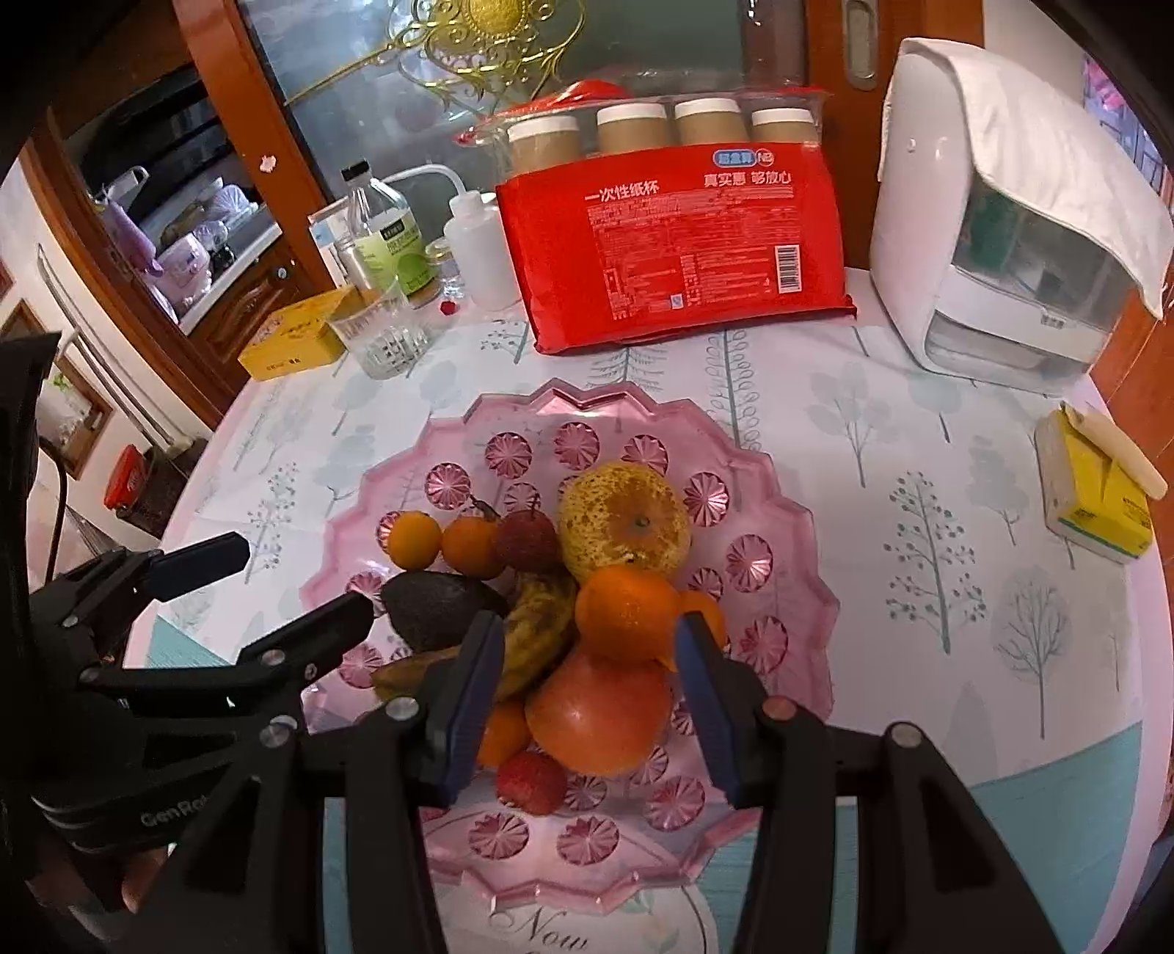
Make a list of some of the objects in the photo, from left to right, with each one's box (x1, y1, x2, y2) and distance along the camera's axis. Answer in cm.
yellow tissue box: [238, 286, 365, 380], 43.0 cm
pink plastic fruit tray: [302, 380, 838, 913], 21.5 cm
clear drinking glass: [329, 282, 437, 379], 38.3 cm
banana: [373, 569, 577, 701], 19.9 cm
dark avocado: [380, 570, 509, 652], 21.5 cm
orange fruit: [384, 511, 442, 571], 23.9 cm
orange fruit: [441, 514, 505, 580], 23.7 cm
white pump bottle: [444, 191, 521, 311], 36.5 cm
red paper cup package: [468, 84, 855, 353], 28.1 cm
orange fruit: [477, 699, 531, 768], 19.2 cm
orange fruit: [525, 645, 673, 776], 17.5 cm
yellow pear: [558, 462, 690, 584], 20.7 cm
orange fruit: [575, 564, 679, 663], 16.9 cm
orange fruit: [659, 590, 729, 672], 20.1 cm

